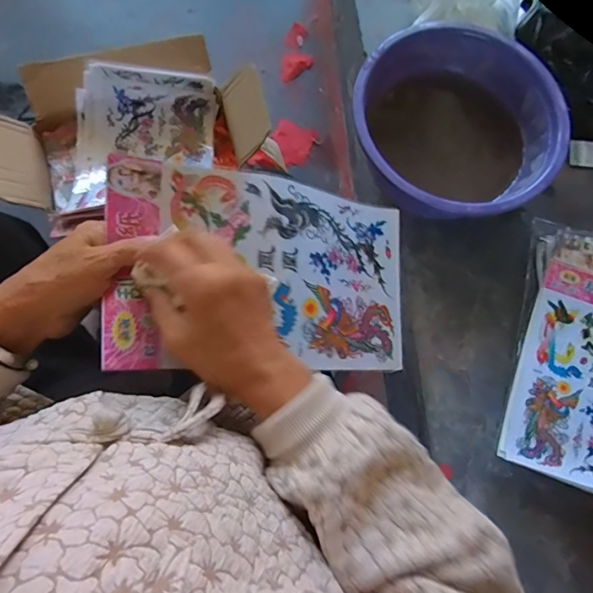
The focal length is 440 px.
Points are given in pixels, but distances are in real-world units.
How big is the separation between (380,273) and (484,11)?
0.506 m

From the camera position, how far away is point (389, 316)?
0.436 metres

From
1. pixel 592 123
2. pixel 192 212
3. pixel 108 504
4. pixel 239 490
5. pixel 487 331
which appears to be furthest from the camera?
pixel 592 123

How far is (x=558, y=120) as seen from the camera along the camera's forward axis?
2.013 ft

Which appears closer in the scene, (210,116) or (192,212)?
(192,212)

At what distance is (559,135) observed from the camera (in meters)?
0.607

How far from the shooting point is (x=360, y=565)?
0.245 metres

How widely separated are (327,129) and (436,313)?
46.9 centimetres

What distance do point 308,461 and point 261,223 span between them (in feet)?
0.633

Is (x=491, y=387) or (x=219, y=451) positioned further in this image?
(x=491, y=387)

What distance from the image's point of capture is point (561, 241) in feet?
2.097

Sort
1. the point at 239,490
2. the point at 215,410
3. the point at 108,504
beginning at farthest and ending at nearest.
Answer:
the point at 215,410 → the point at 239,490 → the point at 108,504

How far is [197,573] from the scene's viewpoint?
173 mm

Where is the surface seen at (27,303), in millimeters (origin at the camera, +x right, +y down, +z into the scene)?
(-174, 5, 285)

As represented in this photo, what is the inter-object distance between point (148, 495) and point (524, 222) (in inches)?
25.90

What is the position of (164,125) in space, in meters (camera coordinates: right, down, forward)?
(-0.209, -0.270, 0.696)

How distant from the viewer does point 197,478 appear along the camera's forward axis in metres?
0.221

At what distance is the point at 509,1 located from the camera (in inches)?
26.33

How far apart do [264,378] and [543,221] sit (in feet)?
1.869

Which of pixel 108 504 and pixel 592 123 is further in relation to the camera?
pixel 592 123

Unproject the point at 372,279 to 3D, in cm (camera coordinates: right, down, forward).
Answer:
(7.5, -1.7, 43.3)

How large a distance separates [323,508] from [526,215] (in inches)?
23.31

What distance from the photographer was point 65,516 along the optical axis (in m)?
0.172
